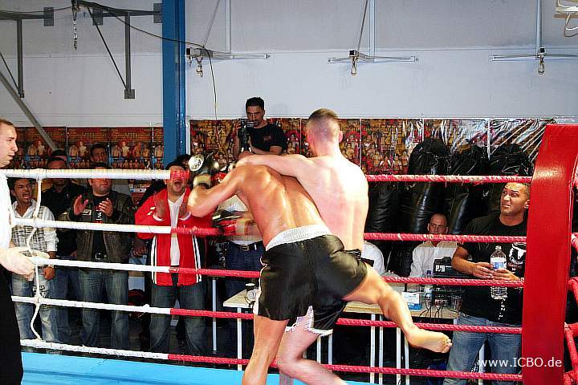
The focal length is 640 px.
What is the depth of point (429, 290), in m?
4.258
